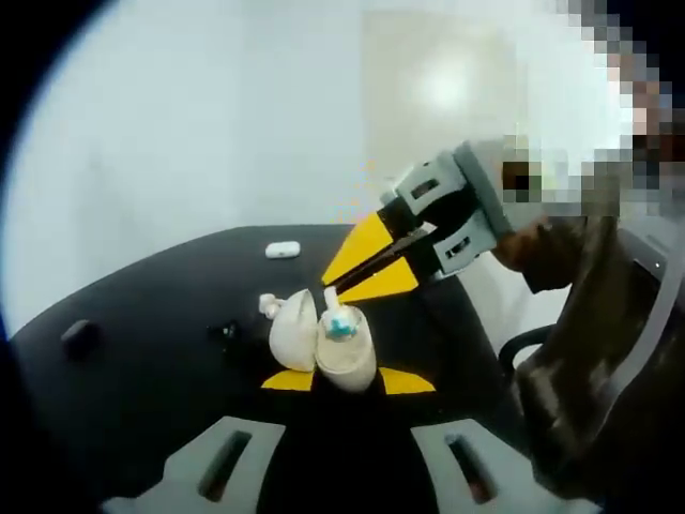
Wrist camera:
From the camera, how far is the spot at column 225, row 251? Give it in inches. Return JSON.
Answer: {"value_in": 16.2}
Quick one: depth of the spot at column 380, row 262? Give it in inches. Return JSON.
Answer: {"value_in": 5.2}
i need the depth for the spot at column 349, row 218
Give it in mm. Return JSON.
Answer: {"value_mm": 691}
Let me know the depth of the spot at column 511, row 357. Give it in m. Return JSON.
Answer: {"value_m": 0.314}
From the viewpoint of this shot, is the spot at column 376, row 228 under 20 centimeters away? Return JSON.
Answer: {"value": true}
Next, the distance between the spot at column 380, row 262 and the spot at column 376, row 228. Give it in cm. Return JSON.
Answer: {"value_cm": 2.0}
